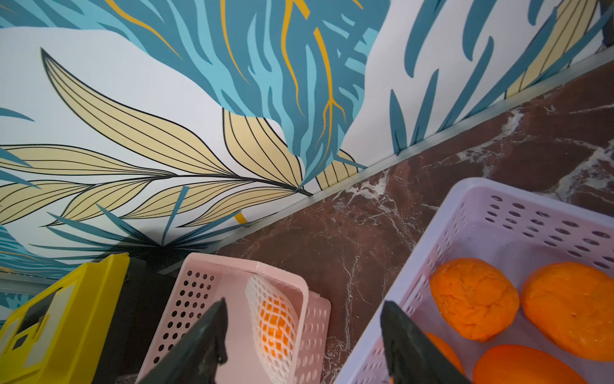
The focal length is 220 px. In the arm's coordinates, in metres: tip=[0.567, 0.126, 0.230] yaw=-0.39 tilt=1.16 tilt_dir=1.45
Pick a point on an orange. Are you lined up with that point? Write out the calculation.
Orange: pixel (474, 293)
Going straight down, the gripper lands at: (399, 339)
Offset right in the picture ≈ 0.077 m
Offset up in the picture ≈ 0.025 m
Picture right, in the arm's axes = (cos(yaw), sin(yaw)) = (cos(-0.39), sin(-0.39)) = (0.925, -0.380)
Picture up, in the arm's axes = (-sin(yaw), cos(yaw)) = (0.380, 0.925)
Move = offset right × picture right + offset up × picture up = 0.077 × (0.925, -0.380) + 0.025 × (0.380, 0.925) = (0.081, -0.006) m
New position = tip + move = (0.567, 0.126) + (0.081, -0.006) = (0.648, 0.120) m
Distance to move = √(0.081² + (-0.006)²) = 0.081 m
Lined up (within 0.02 m)? 0.081 ≥ 0.02, so no
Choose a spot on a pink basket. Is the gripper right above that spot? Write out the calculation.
Pink basket: pixel (212, 277)
Going straight down, the gripper lands at: (399, 339)
Offset right in the picture ≈ -0.310 m
Offset up in the picture ≈ 0.094 m
Picture right, in the arm's axes = (cos(yaw), sin(yaw)) = (cos(-0.39), sin(-0.39)) = (0.925, -0.380)
Picture up, in the arm's axes = (-sin(yaw), cos(yaw)) = (0.380, 0.925)
Move = offset right × picture right + offset up × picture up = -0.310 × (0.925, -0.380) + 0.094 × (0.380, 0.925) = (-0.251, 0.205) m
New position = tip + move = (0.567, 0.126) + (-0.251, 0.205) = (0.316, 0.331) m
Distance to move = √((-0.251)² + 0.205²) = 0.324 m
Lined up (within 0.02 m)? 0.324 ≥ 0.02, so no
